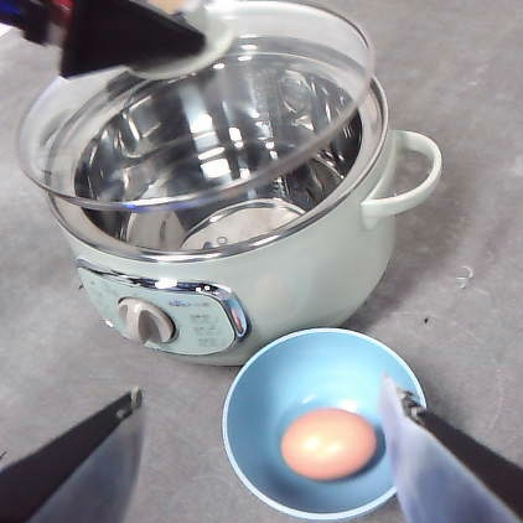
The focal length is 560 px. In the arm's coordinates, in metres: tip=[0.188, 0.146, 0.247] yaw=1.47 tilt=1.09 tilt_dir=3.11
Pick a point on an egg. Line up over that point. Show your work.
Egg: at (330, 444)
Where the gripper would land: below the picture
Error right in the picture ≈ 0.014 m
Error up in the picture ≈ 0.085 m
Picture right, in the arm's axes = (cos(yaw), sin(yaw)) = (cos(1.47), sin(1.47)) = (0.101, 0.995)
Picture up, in the arm's axes = (-sin(yaw), cos(yaw)) = (-0.995, 0.101)
Move = error right · picture right + error up · picture up = 0.014 · (0.101, 0.995) + 0.085 · (-0.995, 0.101) = (-0.083, 0.023) m
Goal = tip + move = (0.188, 0.146) + (-0.083, 0.023) = (0.105, 0.169) m
Length of the move = √((-0.083)² + 0.023²) = 0.086 m
Lined up before the move (within 0.02 m)? 0.086 ≥ 0.02, so no
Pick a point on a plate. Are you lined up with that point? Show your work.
Plate: at (270, 386)
Where the gripper would land: below the picture
Error right in the picture ≈ -0.022 m
Error up in the picture ≈ 0.130 m
Picture right, in the arm's axes = (cos(yaw), sin(yaw)) = (cos(1.47), sin(1.47)) = (0.101, 0.995)
Picture up, in the arm's axes = (-sin(yaw), cos(yaw)) = (-0.995, 0.101)
Move = error right · picture right + error up · picture up = -0.022 · (0.101, 0.995) + 0.130 · (-0.995, 0.101) = (-0.132, -0.009) m
Goal = tip + move = (0.188, 0.146) + (-0.132, -0.009) = (0.056, 0.137) m
Length of the move = √((-0.132)² + (-0.009)²) = 0.132 m
Lined up (within 0.02 m)? 0.132 ≥ 0.02, so no
